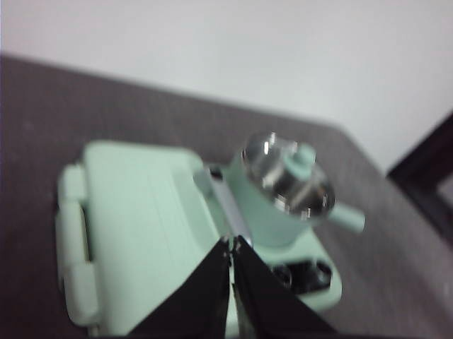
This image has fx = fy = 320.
The lid — left of the gripper or not?
nope

The lid: still ahead of the fingertips after they advance 410mm in the direction they face?
nope

